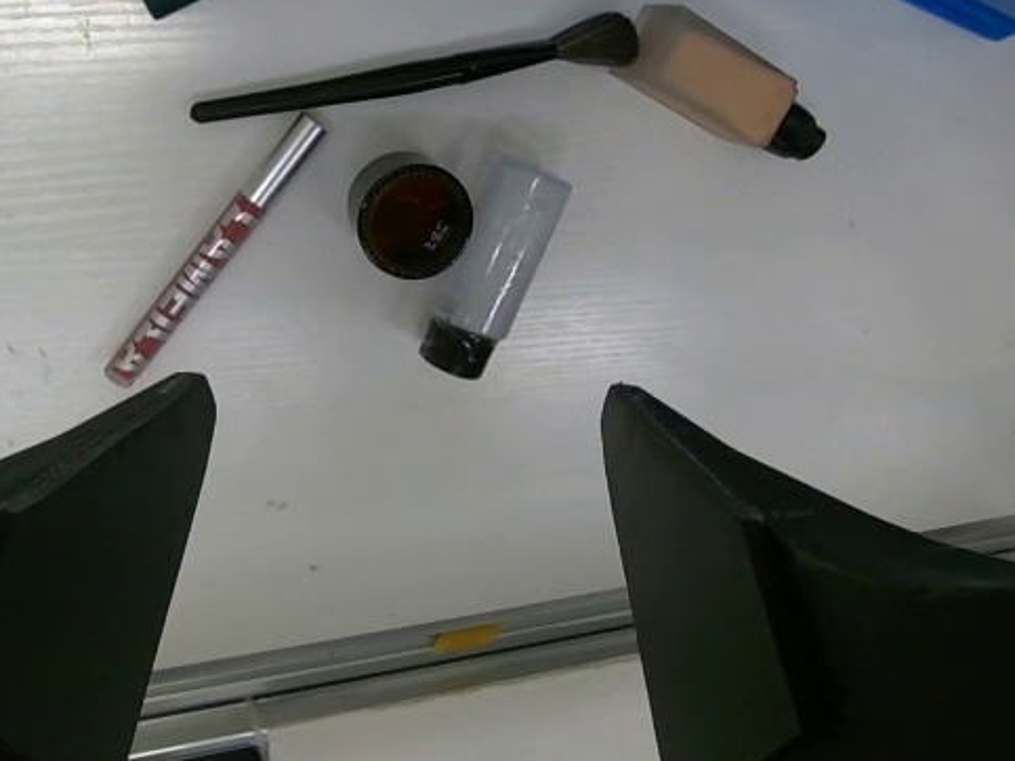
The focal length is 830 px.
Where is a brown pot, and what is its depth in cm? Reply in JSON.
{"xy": [408, 213], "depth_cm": 31.6}
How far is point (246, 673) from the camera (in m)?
0.409
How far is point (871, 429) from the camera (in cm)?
45.2
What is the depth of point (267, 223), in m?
0.334
